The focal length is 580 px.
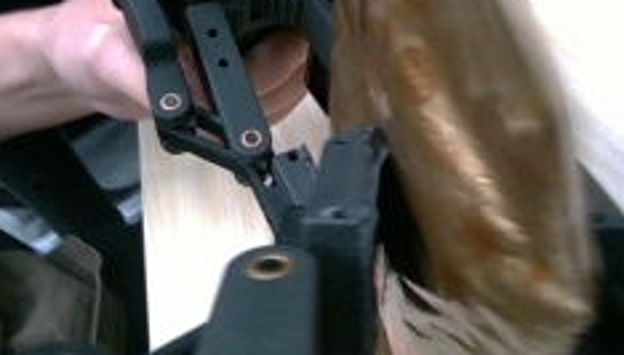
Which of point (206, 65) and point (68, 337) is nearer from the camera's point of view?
point (206, 65)

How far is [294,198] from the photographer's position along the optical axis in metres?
0.153

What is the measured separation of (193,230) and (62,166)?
32.3cm

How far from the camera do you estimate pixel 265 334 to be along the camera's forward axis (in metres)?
0.061

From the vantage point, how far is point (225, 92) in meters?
0.159

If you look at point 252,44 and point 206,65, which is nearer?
point 206,65

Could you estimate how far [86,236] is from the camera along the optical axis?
477 millimetres

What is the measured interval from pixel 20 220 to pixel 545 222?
172.2 cm

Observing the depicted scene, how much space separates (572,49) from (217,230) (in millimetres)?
184

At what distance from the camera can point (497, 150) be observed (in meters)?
0.069

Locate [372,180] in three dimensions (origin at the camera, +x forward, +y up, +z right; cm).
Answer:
(8.4, 0.0, 0.9)

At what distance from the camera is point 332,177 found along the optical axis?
0.282 ft

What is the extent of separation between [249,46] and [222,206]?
4.71 inches

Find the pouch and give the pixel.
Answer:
[460, 161]

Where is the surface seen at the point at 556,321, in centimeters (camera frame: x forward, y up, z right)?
(6.6, -1.7, 2.9)

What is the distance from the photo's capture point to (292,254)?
2.85 inches

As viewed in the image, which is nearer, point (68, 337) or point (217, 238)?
point (217, 238)

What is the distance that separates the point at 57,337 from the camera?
0.369 m
